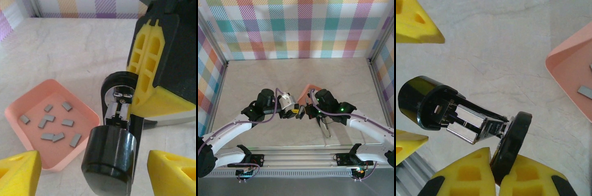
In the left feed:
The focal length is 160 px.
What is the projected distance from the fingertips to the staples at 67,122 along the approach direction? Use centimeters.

21.5cm

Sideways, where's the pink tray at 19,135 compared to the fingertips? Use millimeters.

Left: 142mm

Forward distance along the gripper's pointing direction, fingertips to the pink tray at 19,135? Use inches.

7.1in

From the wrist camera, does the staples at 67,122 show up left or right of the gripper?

Left

